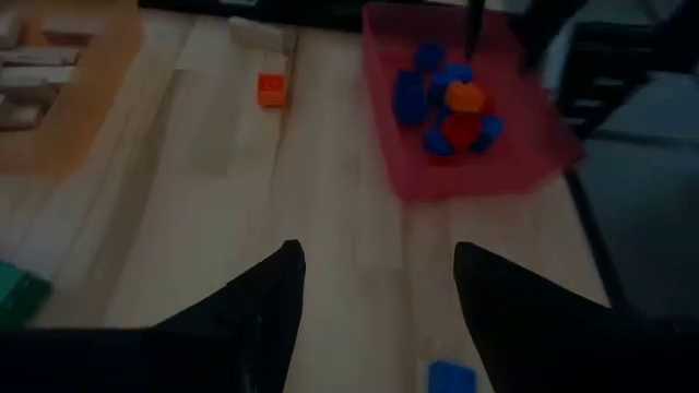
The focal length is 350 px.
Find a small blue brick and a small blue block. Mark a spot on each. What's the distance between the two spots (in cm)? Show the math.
Small blue brick: pixel (438, 145), depth ≈ 38.6 cm
Small blue block: pixel (430, 54), depth ≈ 45.2 cm
Difference across the image ≈ 12.8 cm
Depth difference = 45.2 - 38.6 = 6.6 cm
Straight-line distance = sqrt(difference across the image^2 + depth difference^2) = sqrt(12.8^2 + 6.6^2) = 14.4 cm
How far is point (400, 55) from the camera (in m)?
0.484
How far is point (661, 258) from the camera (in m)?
1.311
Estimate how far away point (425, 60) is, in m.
0.457
